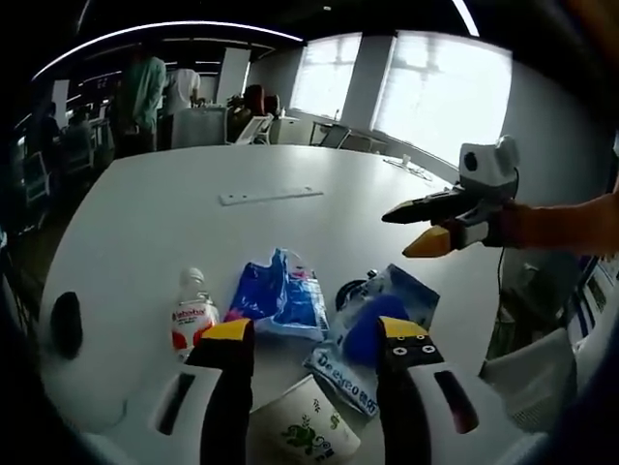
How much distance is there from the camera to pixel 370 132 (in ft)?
8.659

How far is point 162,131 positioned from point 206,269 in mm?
1909

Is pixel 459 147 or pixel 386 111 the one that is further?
pixel 386 111

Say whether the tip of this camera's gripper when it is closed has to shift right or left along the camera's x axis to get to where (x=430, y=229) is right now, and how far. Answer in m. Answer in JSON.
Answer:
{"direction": "right", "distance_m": 0.116}

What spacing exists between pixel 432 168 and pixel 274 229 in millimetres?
2400

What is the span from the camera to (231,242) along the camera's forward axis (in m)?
0.332

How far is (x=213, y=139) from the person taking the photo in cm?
133.7

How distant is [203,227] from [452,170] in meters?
2.492

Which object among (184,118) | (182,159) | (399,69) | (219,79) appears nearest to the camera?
(182,159)

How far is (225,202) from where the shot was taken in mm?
431

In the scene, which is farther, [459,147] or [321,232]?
[459,147]

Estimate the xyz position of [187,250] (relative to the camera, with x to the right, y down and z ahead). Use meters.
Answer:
(-0.210, 0.031, 0.287)

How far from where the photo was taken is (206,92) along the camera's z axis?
13.297 feet

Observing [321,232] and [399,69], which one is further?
[399,69]

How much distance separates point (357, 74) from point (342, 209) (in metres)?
3.161

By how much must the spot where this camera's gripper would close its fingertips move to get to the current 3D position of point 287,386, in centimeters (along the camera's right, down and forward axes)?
(-2.6, 10.9, 4.2)

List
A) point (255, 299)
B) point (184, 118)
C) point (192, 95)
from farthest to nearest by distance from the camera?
point (192, 95), point (184, 118), point (255, 299)

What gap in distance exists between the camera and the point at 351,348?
7.89 inches

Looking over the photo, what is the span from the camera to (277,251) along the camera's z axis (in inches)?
10.96

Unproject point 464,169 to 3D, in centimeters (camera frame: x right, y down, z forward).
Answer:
(19.0, -7.9, 19.9)

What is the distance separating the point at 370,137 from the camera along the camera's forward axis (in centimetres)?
255.6

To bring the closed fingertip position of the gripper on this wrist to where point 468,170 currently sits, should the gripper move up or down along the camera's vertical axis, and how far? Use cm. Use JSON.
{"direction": "up", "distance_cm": 12.5}

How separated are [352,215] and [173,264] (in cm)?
41.6

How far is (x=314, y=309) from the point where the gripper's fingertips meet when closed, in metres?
0.105

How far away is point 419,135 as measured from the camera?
2150mm

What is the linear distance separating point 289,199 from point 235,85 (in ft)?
18.991

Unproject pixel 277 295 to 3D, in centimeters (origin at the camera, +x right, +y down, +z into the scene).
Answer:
(-4.1, 7.0, 21.2)
